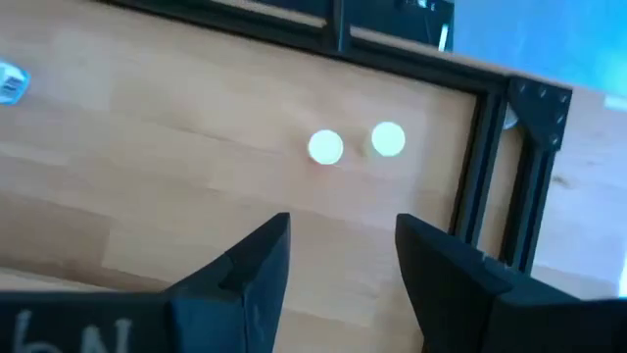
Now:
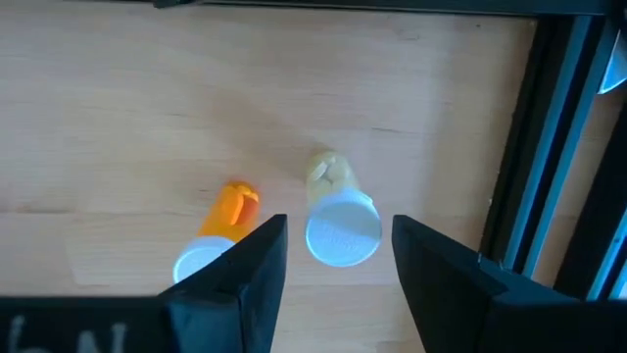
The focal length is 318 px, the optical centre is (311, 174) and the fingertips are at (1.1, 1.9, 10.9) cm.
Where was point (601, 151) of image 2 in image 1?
[515, 168]
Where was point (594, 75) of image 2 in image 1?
[498, 125]
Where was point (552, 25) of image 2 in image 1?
[481, 98]
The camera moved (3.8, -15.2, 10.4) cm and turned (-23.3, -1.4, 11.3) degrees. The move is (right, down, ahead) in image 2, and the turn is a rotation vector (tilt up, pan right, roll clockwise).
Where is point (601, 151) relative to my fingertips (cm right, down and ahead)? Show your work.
Match in image 1: (515, 168)
Lens distortion: small
Without the rotation = (515, 168) rotated by (23.3, 1.4, -11.3) degrees = (534, -20)
Shift in y = -20 - 151 = -171 px
Pixels from centre = -20 - 174 = -194 px
Depth = (focal length * move down - pixels from centre * move ahead) / shift = (318 * (-15.2) - (-194) * 10.4) / (-171) = (-4833.6 - (-2017.6)) / (-171) = -2816 / (-171) = 16.5 cm
Right of the camera: about 15.3 cm
Down from the camera: about -1.2 cm
Offset = (right, down, depth) - fingertips = (15.3, -1.2, 16.5) - (1.1, 1.9, 10.9) = (14.2, -3.1, 5.6) cm
Between the fingers? no
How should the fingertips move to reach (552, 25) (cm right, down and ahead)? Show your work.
Match in image 1: (481, 98)
Lens distortion: small
Without the rotation = (481, 98) rotated by (23.3, 1.4, -11.3) degrees = (497, -111)
Shift in y = -111 - 25 = -136 px
Pixels from centre = -111 - 174 = -285 px
Depth = (focal length * move down - pixels from centre * move ahead) / shift = (318 * (-15.2) - (-285) * 10.4) / (-136) = (-4833.6 - (-2964)) / (-136) = -1869.6 / (-136) = 13.7 cm
Right of the camera: about 10.5 cm
Down from the camera: about -6.6 cm
Offset = (right, down, depth) - fingertips = (10.5, -6.6, 13.7) - (1.1, 1.9, 10.9) = (9.4, -8.5, 2.8) cm
Between the fingers? no
